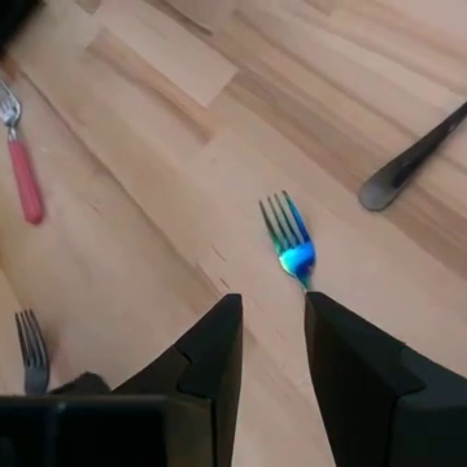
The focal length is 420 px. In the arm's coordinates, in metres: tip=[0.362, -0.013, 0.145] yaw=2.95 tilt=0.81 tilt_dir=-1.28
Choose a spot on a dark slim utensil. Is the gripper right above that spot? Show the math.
Dark slim utensil: at (378, 190)
Where the gripper would land: (374, 349)
Gap right in the image ~ 0.012 m
Gap up in the image ~ 0.095 m
Image right, in the arm's axes = (cos(yaw), sin(yaw)) = (cos(2.95), sin(2.95)) = (-0.982, 0.190)
Image up, in the arm's axes = (-sin(yaw), cos(yaw)) = (-0.190, -0.982)
Move = gap right * image right + gap up * image up = 0.012 * (-0.982, 0.190) + 0.095 * (-0.190, -0.982) = (-0.030, -0.091) m
New position = tip + move = (0.362, -0.013) + (-0.030, -0.091) = (0.332, -0.104) m
Distance to move = sqrt((-0.030)**2 + (-0.091)**2) = 0.096 m
Lined up (within 0.02 m)? 0.096 >= 0.02, so no
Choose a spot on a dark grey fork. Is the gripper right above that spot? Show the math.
Dark grey fork: at (31, 343)
Where the gripper would land: (374, 349)
Gap right in the image ~ -0.262 m
Gap up in the image ~ 0.012 m
Image right, in the arm's axes = (cos(yaw), sin(yaw)) = (cos(2.95), sin(2.95)) = (-0.982, 0.190)
Image up, in the arm's axes = (-sin(yaw), cos(yaw)) = (-0.190, -0.982)
Move = gap right * image right + gap up * image up = -0.262 * (-0.982, 0.190) + 0.012 * (-0.190, -0.982) = (0.255, -0.062) m
New position = tip + move = (0.362, -0.013) + (0.255, -0.062) = (0.617, -0.075) m
Distance to move = sqrt(0.255**2 + (-0.062)**2) = 0.262 m
Lined up (within 0.02 m)? 0.262 >= 0.02, so no
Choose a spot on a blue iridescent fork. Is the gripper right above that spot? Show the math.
Blue iridescent fork: at (283, 219)
Where the gripper would land: (374, 349)
Gap right in the image ~ -0.050 m
Gap up in the image ~ 0.085 m
Image right, in the arm's axes = (cos(yaw), sin(yaw)) = (cos(2.95), sin(2.95)) = (-0.982, 0.190)
Image up, in the arm's axes = (-sin(yaw), cos(yaw)) = (-0.190, -0.982)
Move = gap right * image right + gap up * image up = -0.050 * (-0.982, 0.190) + 0.085 * (-0.190, -0.982) = (0.033, -0.093) m
New position = tip + move = (0.362, -0.013) + (0.033, -0.093) = (0.395, -0.106) m
Distance to move = sqrt(0.033**2 + (-0.093)**2) = 0.099 m
Lined up (within 0.02 m)? 0.099 >= 0.02, so no
